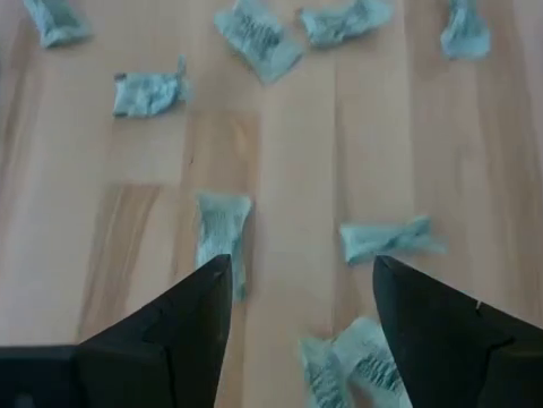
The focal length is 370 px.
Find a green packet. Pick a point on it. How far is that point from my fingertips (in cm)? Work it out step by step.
Where the fingertips would meet: at (305, 271), depth ≈ 11.0 cm
Green packet: at (251, 28), depth ≈ 22.4 cm
Forward = object depth - fingertip depth = 22.4 - 11.0 = 11.4 cm
Right of the fingertips ≈ -2.2 cm
Down from the fingertips ≈ -12.8 cm
Straight-line distance = √(forward² + right² + down²) = √(11.4² + (-2.2)² + (-12.8)²) = 17.3 cm
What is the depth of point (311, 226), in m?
0.202
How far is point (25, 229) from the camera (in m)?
0.195
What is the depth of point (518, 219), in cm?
20.8
